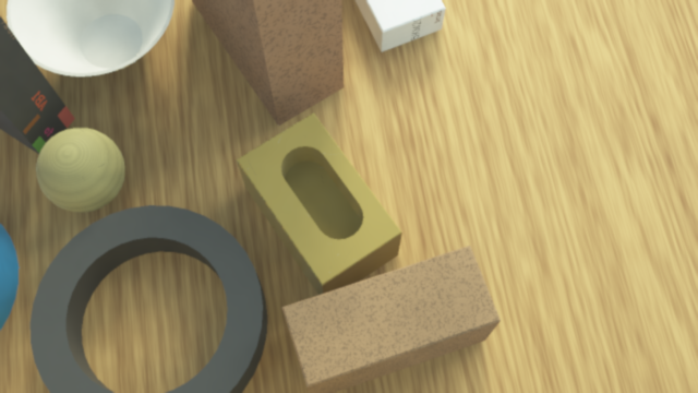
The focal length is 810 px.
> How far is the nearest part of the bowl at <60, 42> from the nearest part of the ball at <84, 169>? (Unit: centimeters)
About 2.6cm
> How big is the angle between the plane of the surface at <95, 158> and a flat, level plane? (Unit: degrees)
About 36 deg
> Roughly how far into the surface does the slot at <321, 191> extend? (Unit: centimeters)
About 1.8cm
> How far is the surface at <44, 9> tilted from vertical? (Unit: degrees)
About 33 deg
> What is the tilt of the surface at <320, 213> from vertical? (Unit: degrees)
About 90 deg
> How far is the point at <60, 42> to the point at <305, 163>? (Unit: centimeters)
About 15.5cm
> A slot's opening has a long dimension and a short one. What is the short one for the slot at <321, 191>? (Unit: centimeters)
About 2.3cm
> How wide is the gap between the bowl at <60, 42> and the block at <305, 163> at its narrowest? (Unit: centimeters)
About 7.4cm
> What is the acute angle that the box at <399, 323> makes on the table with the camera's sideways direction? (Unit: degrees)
About 19 deg
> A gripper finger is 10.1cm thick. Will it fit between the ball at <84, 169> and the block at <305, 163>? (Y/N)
N
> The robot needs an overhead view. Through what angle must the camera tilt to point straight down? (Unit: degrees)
About 21 deg
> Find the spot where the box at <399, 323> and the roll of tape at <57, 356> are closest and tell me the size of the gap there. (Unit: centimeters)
About 1.1cm
